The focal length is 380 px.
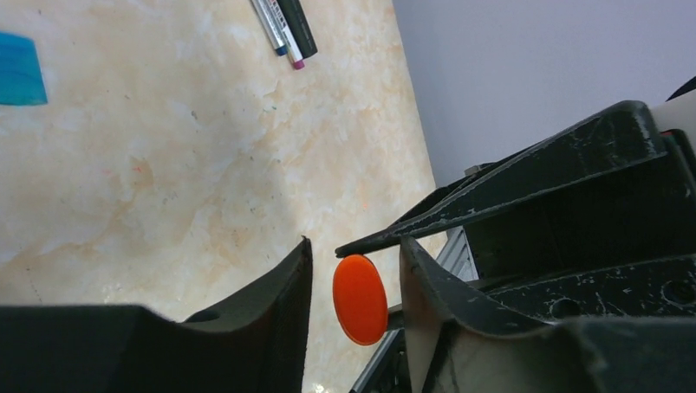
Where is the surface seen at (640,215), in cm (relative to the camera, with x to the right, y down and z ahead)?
(10.3, 0.7, 12.8)

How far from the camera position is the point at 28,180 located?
0.188 meters

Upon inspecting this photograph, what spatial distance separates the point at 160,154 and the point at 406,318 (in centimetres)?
19.9

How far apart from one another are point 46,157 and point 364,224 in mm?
299

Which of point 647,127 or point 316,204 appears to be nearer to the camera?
point 647,127

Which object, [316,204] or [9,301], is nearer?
[9,301]

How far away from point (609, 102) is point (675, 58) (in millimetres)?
82

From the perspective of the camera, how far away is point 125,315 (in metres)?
0.035

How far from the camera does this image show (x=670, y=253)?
12.1 centimetres

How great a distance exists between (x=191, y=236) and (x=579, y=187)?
23.0cm

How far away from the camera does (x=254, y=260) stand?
299 mm

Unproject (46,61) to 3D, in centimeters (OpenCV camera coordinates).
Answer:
(-15.7, -7.1, 19.8)

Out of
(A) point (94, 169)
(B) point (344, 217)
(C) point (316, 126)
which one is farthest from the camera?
(B) point (344, 217)

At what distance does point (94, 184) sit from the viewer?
0.695 ft

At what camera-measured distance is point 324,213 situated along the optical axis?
1.228 feet

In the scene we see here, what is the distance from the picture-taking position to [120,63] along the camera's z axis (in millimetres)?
227

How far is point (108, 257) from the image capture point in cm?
21.5

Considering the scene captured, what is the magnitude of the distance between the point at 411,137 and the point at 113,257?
1.377ft

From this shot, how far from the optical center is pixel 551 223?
15.6 centimetres

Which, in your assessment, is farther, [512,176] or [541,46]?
[541,46]

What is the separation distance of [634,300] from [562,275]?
23mm

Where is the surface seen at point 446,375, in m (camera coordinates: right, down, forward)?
(0.019, 0.034, 0.070)

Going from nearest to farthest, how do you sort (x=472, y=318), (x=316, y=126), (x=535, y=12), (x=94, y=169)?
(x=472, y=318) → (x=94, y=169) → (x=316, y=126) → (x=535, y=12)
